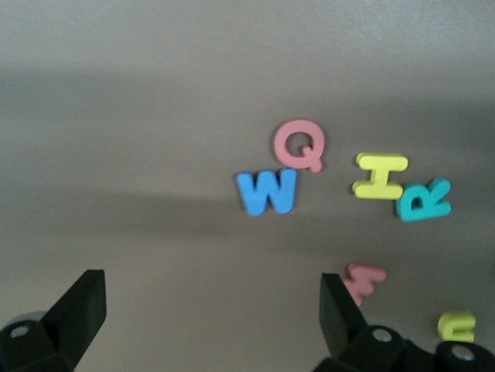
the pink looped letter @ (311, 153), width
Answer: approx. 0.033 metres
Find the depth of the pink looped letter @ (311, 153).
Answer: approx. 0.238 metres
